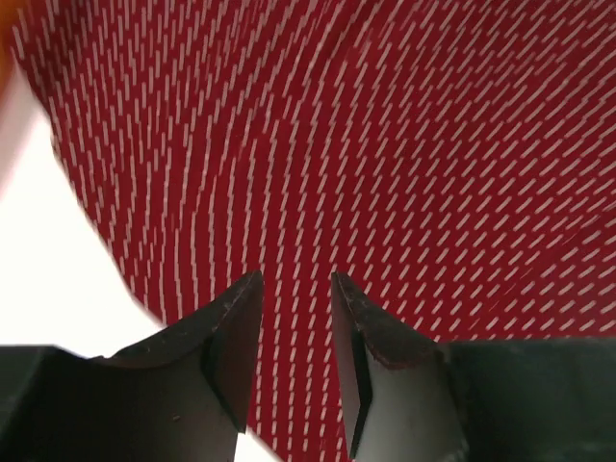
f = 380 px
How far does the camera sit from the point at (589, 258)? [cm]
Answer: 23.4 centimetres.
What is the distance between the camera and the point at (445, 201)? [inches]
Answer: 9.6 inches.
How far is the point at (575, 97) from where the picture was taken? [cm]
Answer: 23.2 centimetres.
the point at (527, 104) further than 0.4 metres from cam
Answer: No.
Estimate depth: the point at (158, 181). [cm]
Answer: 27.0 centimetres.
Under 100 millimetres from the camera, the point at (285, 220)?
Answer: No.
